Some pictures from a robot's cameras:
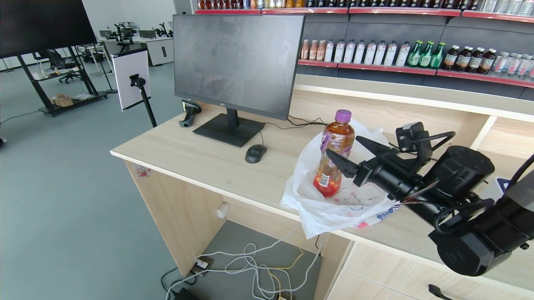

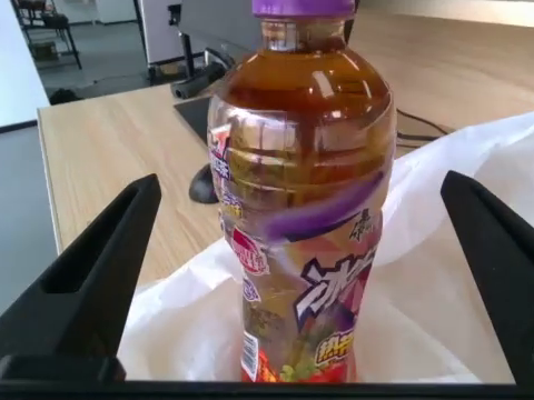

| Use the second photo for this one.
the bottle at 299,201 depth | 101mm |
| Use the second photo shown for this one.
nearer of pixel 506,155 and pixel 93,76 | pixel 506,155 |
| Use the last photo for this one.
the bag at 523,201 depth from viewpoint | 207mm |
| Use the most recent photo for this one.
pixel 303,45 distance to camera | 98mm |
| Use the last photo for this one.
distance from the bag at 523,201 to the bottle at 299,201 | 176mm |
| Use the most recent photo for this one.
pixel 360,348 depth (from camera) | 219mm |
